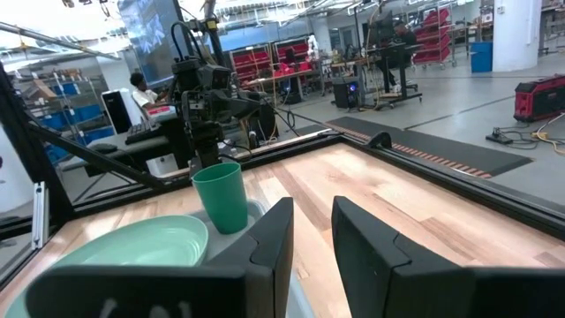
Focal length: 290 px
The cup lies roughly 36.5 cm from the fingertips.
